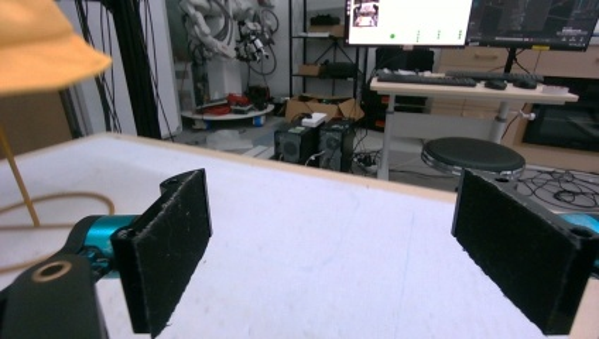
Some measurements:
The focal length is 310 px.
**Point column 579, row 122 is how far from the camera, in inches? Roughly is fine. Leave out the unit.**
79

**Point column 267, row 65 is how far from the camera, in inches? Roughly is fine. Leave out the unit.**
138

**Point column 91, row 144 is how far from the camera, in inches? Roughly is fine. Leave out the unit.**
25

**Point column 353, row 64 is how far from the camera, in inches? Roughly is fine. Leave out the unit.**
118

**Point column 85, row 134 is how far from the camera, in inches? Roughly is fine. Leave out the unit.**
67

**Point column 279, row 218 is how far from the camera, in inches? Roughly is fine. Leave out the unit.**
15

